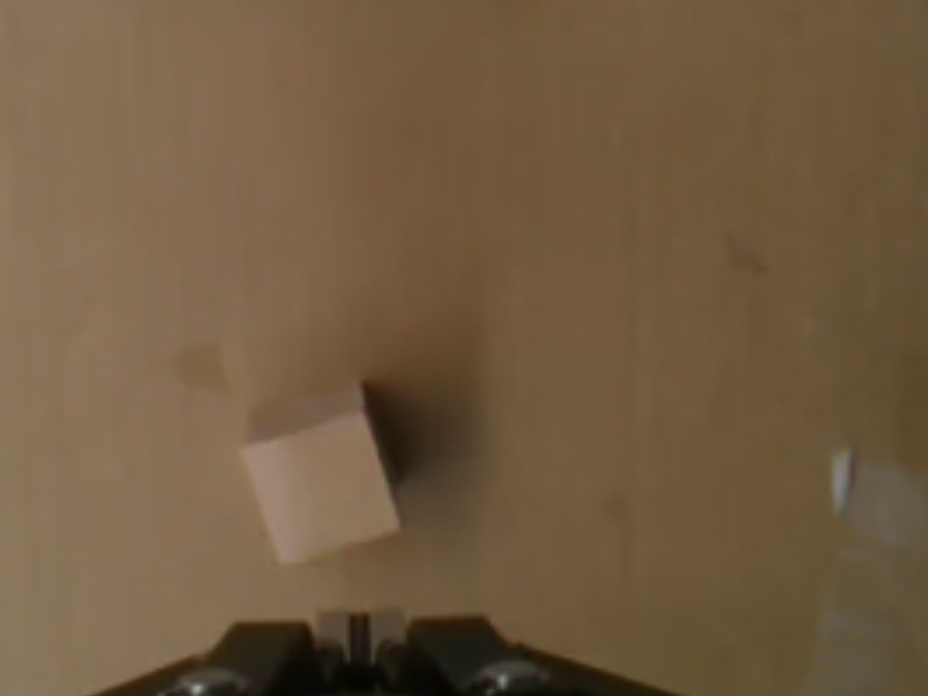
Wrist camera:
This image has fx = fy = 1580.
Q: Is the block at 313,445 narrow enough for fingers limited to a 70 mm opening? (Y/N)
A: Y.
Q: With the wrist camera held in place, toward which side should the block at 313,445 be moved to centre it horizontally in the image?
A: right
